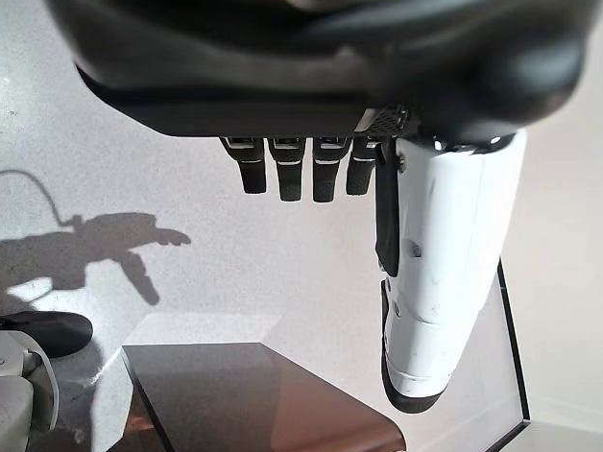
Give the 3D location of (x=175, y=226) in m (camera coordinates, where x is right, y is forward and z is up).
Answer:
(-0.255, 0.636, -0.002)

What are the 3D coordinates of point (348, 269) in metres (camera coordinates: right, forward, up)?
(0.136, 0.909, -0.127)

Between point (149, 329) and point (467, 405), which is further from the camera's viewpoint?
point (467, 405)

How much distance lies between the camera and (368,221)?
101.1 cm

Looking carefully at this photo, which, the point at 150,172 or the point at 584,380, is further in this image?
the point at 584,380

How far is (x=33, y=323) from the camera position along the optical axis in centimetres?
45.0

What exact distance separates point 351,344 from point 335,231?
1.036ft

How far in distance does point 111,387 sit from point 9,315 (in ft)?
0.61

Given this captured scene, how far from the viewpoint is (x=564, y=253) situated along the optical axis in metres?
1.31

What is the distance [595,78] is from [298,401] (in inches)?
62.79

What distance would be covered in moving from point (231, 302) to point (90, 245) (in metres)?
0.28

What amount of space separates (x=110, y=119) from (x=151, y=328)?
0.40m

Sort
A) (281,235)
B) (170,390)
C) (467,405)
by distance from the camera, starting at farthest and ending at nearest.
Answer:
(467,405) → (281,235) → (170,390)

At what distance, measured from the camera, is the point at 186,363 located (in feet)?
1.65

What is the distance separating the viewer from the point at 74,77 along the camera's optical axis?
1.906 feet

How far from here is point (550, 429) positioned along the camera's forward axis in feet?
4.43

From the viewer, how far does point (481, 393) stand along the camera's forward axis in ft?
4.13

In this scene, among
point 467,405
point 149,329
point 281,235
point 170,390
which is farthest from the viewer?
point 467,405

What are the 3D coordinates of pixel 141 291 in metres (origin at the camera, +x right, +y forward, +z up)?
(-0.290, 0.576, -0.119)

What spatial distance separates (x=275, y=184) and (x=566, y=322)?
1417mm

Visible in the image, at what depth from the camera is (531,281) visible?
141.6 cm

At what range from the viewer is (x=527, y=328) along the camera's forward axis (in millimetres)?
1434
